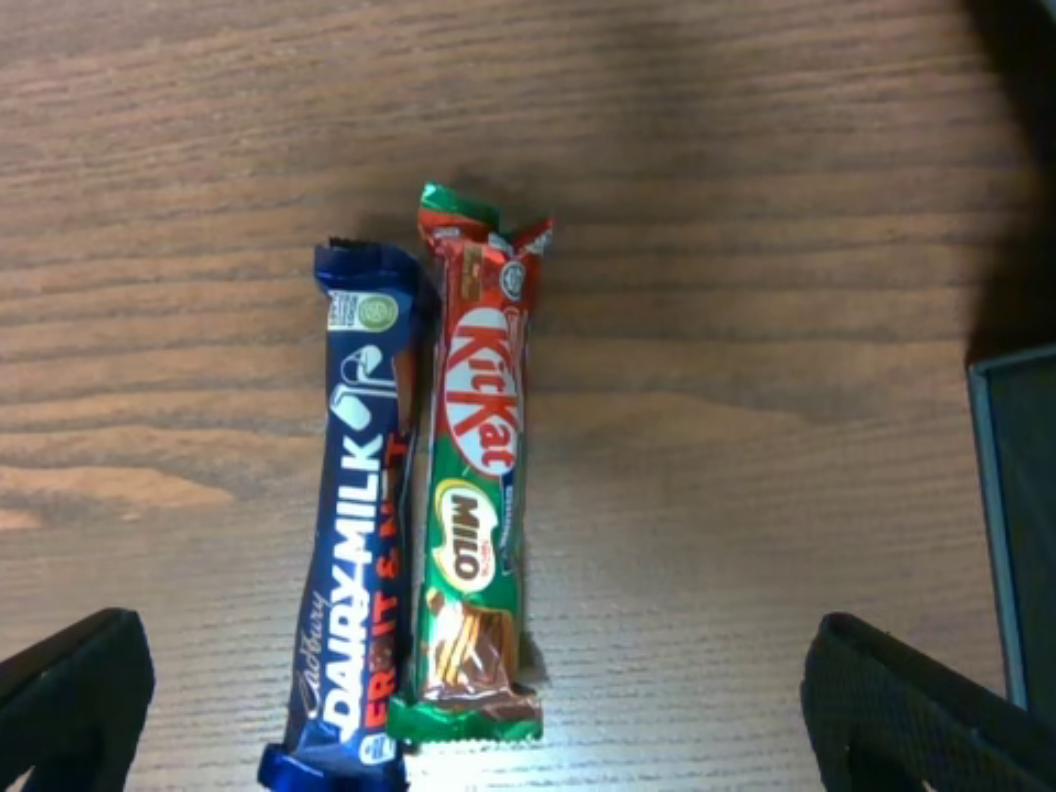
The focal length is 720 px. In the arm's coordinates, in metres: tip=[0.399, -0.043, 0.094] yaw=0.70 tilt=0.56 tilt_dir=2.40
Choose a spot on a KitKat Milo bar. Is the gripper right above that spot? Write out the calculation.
KitKat Milo bar: at (460, 702)
Where the gripper would land: (488, 570)
Gap right in the image ≈ -0.008 m
Gap up in the image ≈ -0.033 m
Image right, in the arm's axes = (cos(yaw), sin(yaw)) = (cos(0.70), sin(0.70)) = (0.765, 0.644)
Image up, in the arm's axes = (-sin(yaw), cos(yaw)) = (-0.644, 0.765)
Move = gap right × image right + gap up × image up = -0.008 × (0.765, 0.644) + (-0.033) × (-0.644, 0.765) = (0.015, -0.030) m
Target = tip + move = (0.399, -0.043) + (0.015, -0.030) = (0.414, -0.073) m
Length of the move = √(0.015² + (-0.030)²) = 0.034 m
Lined up (within 0.02 m)? 0.034 ≥ 0.02, so no
